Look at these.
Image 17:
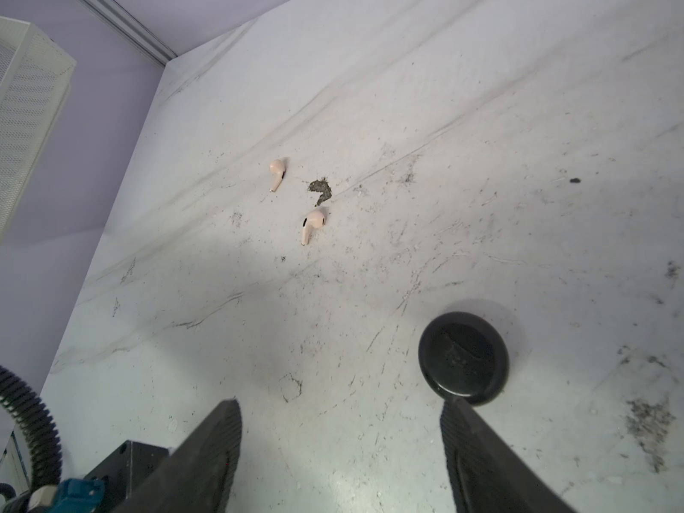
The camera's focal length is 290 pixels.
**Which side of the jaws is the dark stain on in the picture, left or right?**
right

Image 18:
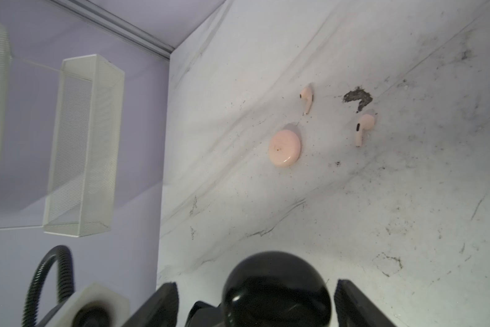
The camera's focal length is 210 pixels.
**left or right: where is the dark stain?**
right

